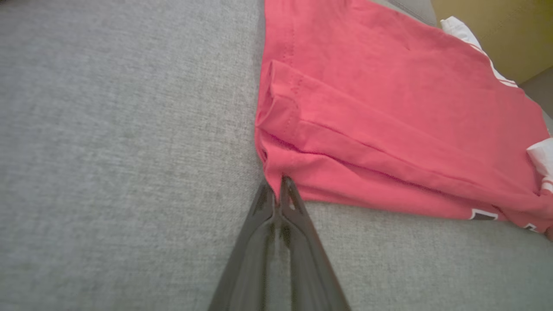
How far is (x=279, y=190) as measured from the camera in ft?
0.303

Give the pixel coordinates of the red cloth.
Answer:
[389,108]

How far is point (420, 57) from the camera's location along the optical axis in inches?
7.77

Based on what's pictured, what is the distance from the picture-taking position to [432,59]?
206mm

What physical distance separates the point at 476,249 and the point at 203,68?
0.211 m

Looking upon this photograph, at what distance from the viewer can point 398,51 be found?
18.8cm

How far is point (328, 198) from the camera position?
0.108m

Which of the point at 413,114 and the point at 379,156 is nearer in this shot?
the point at 379,156

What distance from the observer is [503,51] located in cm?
49.9

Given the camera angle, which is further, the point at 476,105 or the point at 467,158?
the point at 476,105

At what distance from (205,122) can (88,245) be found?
0.214 ft

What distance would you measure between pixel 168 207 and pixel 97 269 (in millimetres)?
30

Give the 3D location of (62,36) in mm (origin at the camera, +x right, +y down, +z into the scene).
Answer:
(-99, -59, 91)

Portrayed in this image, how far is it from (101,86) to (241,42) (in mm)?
78

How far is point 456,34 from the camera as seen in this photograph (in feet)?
0.853

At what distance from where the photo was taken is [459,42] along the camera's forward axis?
226mm

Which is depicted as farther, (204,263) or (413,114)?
(413,114)

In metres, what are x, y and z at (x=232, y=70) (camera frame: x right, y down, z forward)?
(-0.025, -0.052, 0.116)
